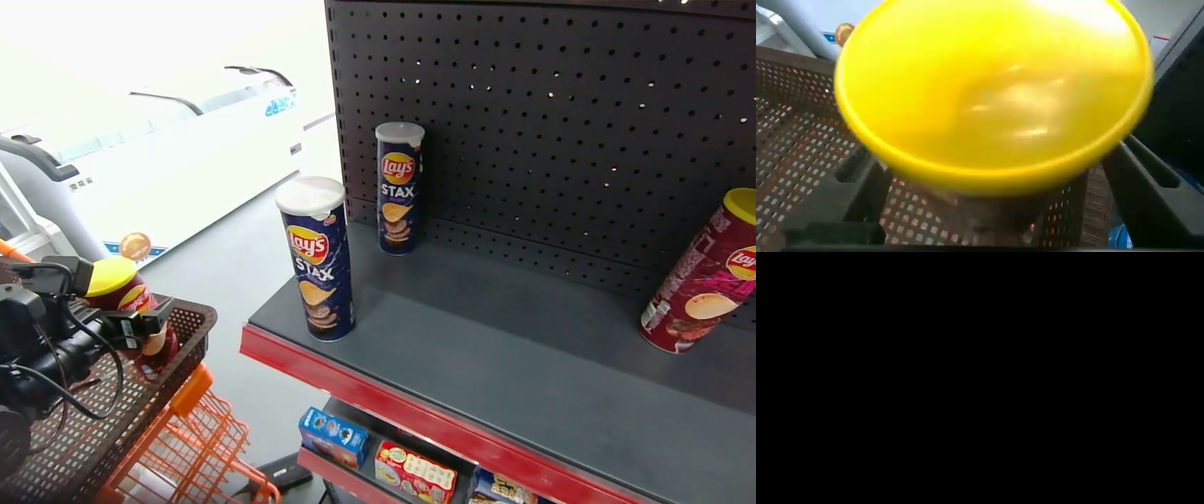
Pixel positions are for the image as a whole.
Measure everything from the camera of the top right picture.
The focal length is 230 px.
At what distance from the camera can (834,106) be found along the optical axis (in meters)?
0.298

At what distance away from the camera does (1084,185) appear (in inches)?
6.67

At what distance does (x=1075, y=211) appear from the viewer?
16.8 centimetres

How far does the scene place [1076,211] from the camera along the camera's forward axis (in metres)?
0.166

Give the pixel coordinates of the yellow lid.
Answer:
[994,91]

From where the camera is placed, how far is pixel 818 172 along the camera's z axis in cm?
27.6
